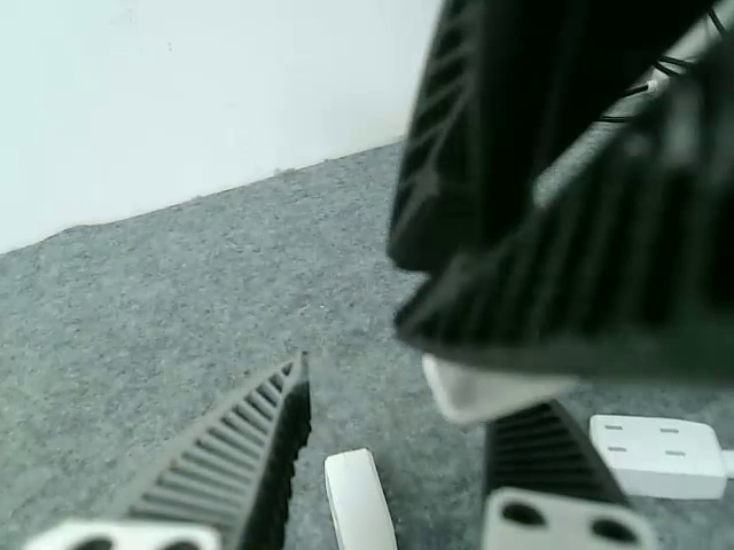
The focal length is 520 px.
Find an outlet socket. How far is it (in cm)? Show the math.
Pixel: (660, 457)
Edges: (658, 498), (663, 418)
Apparent span = √((663 − 658)² + (498 − 418)²) = 80 px
Physical span ≈ 3.4 cm
Distance from the camera = focal length × physical span / apparent span = 520 × 3.4 / 80 = 22.1 cm
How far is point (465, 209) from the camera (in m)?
0.06
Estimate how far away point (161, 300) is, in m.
0.36
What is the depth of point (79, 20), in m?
0.35
